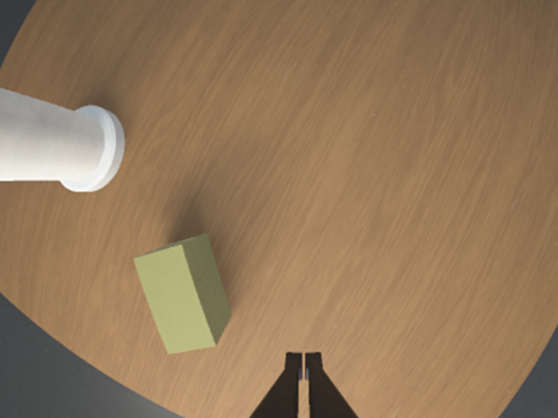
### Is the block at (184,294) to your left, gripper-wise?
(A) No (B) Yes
(B)

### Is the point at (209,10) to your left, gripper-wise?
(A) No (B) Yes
(B)

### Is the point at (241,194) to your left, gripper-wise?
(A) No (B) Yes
(B)

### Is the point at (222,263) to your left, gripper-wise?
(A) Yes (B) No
(A)

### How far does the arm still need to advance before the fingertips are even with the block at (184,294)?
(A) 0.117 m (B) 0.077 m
(B)

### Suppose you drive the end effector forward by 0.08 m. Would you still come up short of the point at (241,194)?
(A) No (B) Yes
(B)

